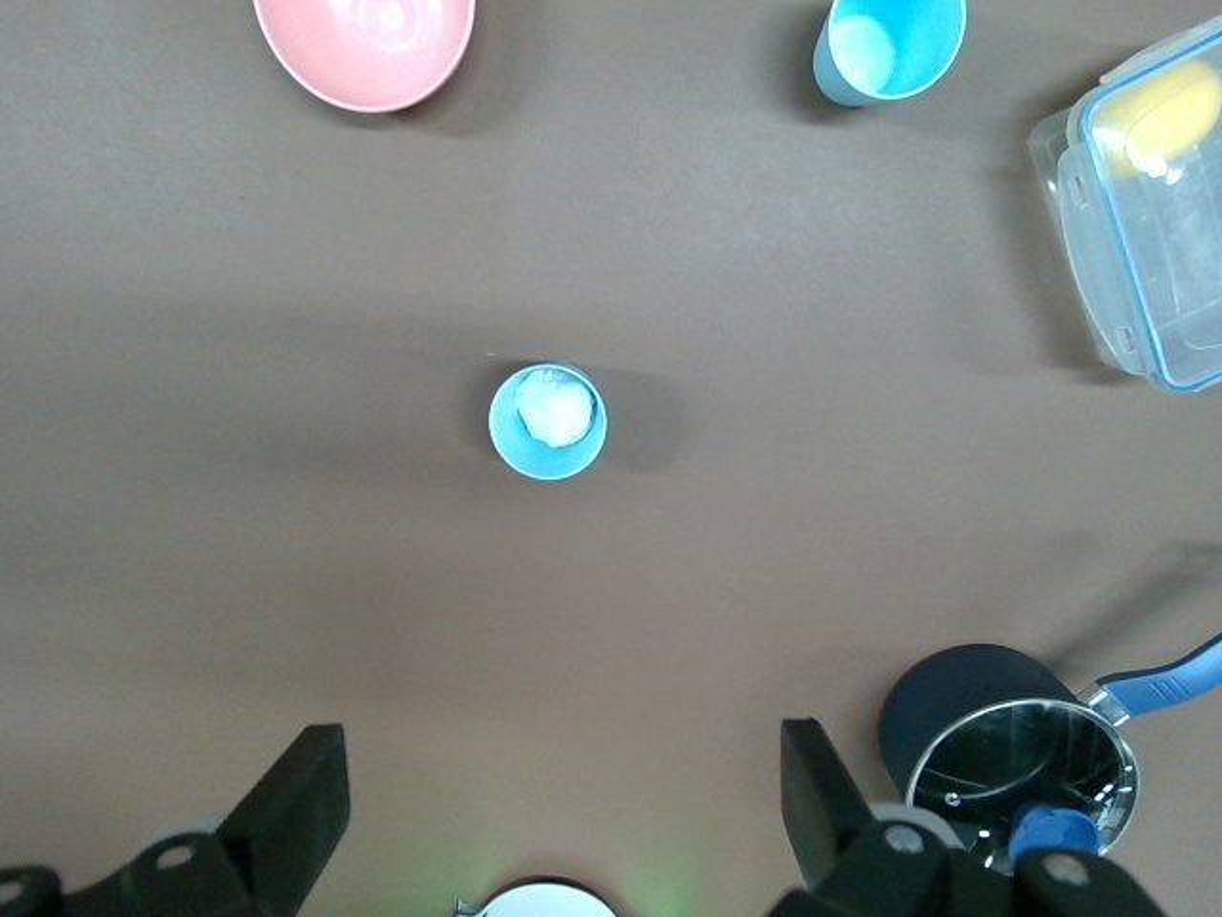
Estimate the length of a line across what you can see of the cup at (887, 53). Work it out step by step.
Real size: about 8.3 cm
Endpoints: (814, 53), (955, 53)
Apparent size = 955 - 814 = 141 px
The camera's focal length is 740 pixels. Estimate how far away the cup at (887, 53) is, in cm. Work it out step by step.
Depth = focal length * real size / apparent size = 740 * 8.3 / 141 = 43.6 cm
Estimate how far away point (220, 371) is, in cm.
55.2
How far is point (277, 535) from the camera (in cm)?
58.7
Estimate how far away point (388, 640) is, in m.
0.611
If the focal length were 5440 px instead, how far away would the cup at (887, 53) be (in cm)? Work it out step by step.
Depth = focal length * real size / apparent size = 5440 * 8.3 / 141 = 320.2 cm
